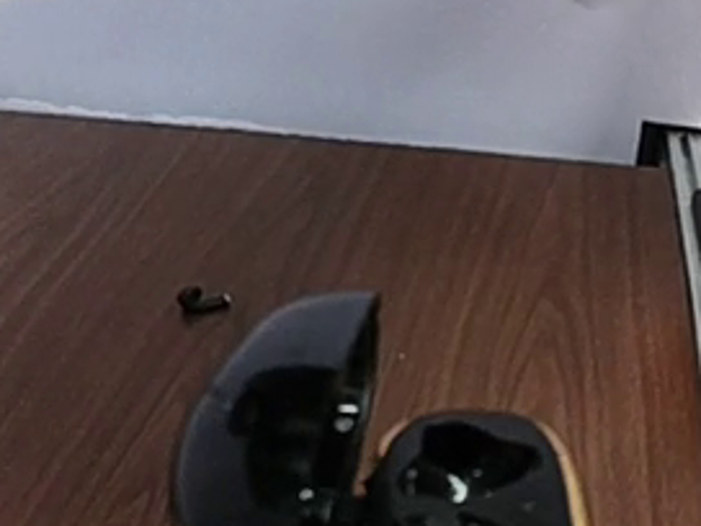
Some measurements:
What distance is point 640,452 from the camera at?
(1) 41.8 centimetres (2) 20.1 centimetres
1
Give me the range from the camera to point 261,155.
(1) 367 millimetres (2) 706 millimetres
2
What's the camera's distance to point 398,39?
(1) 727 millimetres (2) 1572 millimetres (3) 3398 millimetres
1
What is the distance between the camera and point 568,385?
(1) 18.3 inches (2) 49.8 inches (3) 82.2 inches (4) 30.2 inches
1
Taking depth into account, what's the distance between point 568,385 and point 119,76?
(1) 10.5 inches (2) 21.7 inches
2
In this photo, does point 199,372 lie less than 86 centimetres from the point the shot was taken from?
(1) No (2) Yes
2
